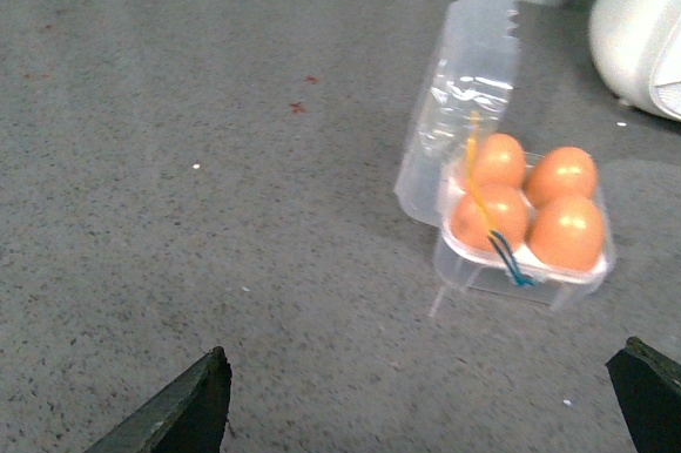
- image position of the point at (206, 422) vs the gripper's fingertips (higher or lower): lower
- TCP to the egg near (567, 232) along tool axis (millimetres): 150
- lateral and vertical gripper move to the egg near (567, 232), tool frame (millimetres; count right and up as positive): [96, -44]
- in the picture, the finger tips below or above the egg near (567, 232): below
